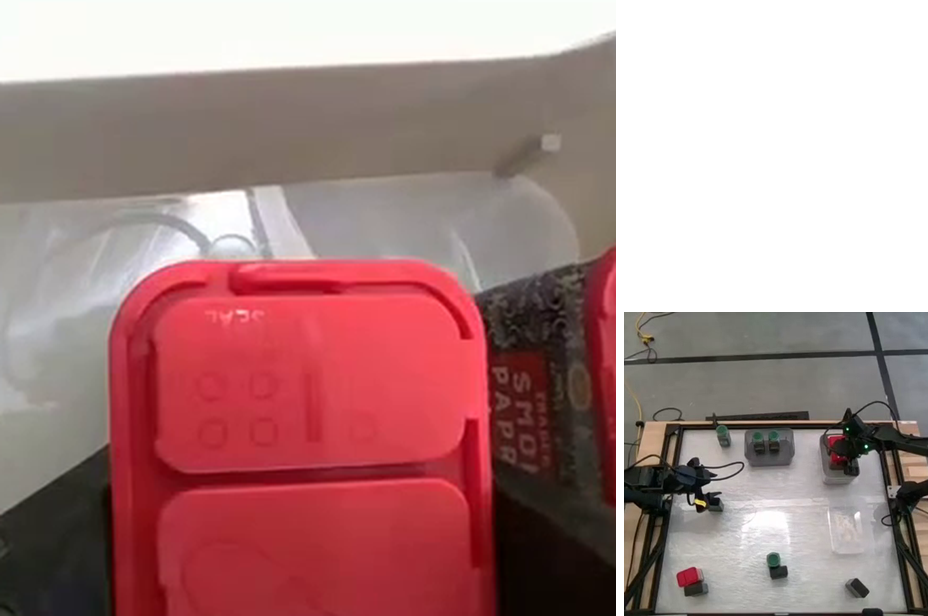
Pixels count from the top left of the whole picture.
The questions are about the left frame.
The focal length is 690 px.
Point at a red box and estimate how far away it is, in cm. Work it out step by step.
Pixel: (300, 522)
Opposite edges: (113, 498), (490, 493)
Size in pixels = √((490 − 113)² + (498 − 493)²) = 377 px
Real size ≈ 4.6 cm
Distance from the camera = focal length × real size / size in pixels = 690 × 4.6 / 377 = 8.4 cm
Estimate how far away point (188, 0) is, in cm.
17.4
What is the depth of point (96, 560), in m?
0.084
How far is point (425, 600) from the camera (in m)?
0.081
